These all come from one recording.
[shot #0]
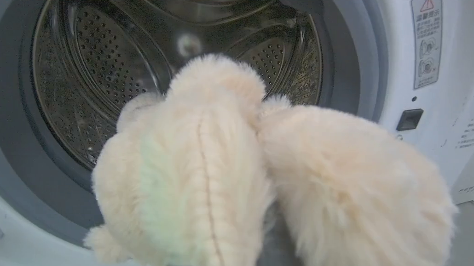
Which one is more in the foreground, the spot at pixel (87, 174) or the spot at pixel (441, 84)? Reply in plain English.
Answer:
Of the two, the spot at pixel (87, 174) and the spot at pixel (441, 84), the one nearest the camera is the spot at pixel (441, 84).
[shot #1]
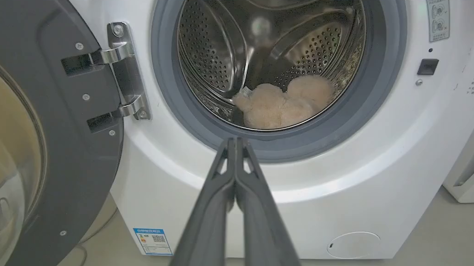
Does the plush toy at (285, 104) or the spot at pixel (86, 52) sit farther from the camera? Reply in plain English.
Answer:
Comparing how far the plush toy at (285, 104) and the spot at pixel (86, 52) are from the camera, the farther is the plush toy at (285, 104).
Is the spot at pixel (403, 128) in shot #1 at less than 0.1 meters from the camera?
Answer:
No
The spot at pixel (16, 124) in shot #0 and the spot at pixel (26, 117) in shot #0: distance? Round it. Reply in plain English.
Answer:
In the real scene, the spot at pixel (16, 124) in shot #0 and the spot at pixel (26, 117) in shot #0 are separated by 0.02 meters, point to point.
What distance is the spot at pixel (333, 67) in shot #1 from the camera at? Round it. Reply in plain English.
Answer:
The spot at pixel (333, 67) in shot #1 is at a depth of 0.67 meters.
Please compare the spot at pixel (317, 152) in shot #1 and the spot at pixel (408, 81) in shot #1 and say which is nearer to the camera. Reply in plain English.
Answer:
Of the spot at pixel (317, 152) in shot #1 and the spot at pixel (408, 81) in shot #1, the lower depth value goes to the spot at pixel (408, 81) in shot #1.
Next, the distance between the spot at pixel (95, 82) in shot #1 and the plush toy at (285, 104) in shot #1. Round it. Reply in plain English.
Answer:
Straight-line distance, the spot at pixel (95, 82) in shot #1 to the plush toy at (285, 104) in shot #1: 0.40 meters.
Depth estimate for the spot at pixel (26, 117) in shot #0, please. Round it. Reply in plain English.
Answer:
The estimated depth of the spot at pixel (26, 117) in shot #0 from the camera is 0.20 meters.
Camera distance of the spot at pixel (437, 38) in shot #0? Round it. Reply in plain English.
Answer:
From where the picture was taken, the spot at pixel (437, 38) in shot #0 is about 0.18 meters away.
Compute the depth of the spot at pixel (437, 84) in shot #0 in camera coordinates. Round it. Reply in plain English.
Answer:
The camera is separated from the spot at pixel (437, 84) in shot #0 by 0.21 meters.
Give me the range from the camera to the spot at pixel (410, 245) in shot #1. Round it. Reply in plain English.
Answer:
Looking through the camera, the spot at pixel (410, 245) in shot #1 is about 0.58 meters away.
